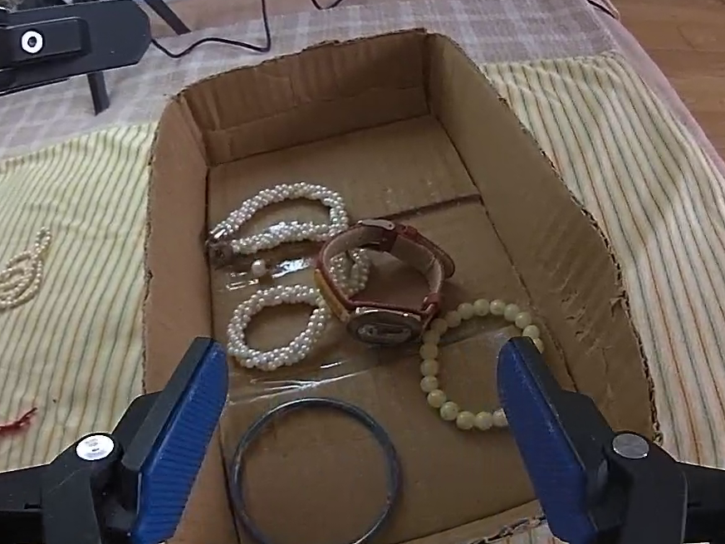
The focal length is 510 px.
The brown watch — how wide is it in reality? I need it in centimeters. Return JSON. -> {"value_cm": 5.9}
Of the two, the brown watch and the box at 398,123, which one is farther back? Return JSON. -> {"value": "box"}
